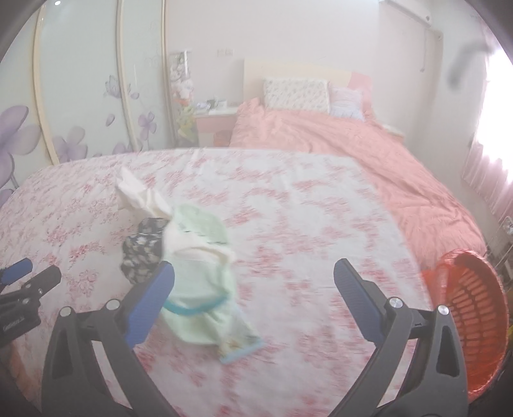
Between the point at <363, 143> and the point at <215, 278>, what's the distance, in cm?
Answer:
145
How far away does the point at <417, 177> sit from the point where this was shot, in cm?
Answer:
91
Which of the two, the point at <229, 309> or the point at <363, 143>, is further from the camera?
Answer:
point at <363, 143>
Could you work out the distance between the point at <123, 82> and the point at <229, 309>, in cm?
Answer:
170
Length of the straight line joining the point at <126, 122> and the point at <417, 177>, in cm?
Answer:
215
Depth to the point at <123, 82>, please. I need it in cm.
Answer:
102
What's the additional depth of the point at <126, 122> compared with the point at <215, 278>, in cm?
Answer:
110
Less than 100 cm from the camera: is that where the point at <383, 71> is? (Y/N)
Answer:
N
